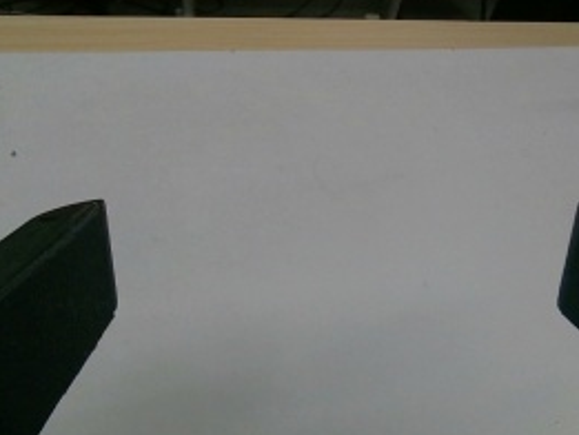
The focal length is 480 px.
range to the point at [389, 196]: 0.280 metres.
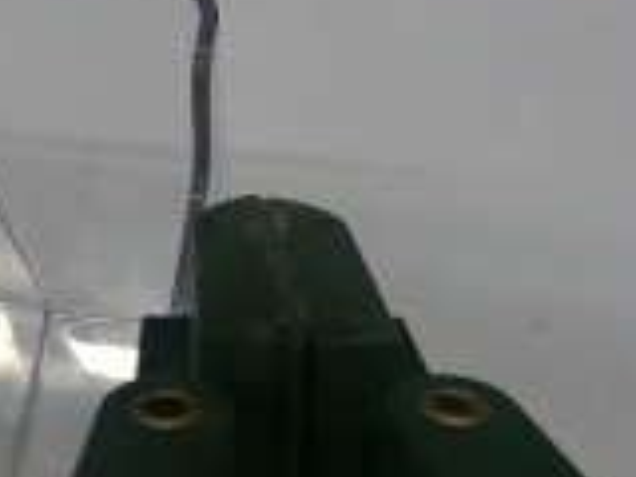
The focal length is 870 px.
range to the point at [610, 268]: 0.198 metres.
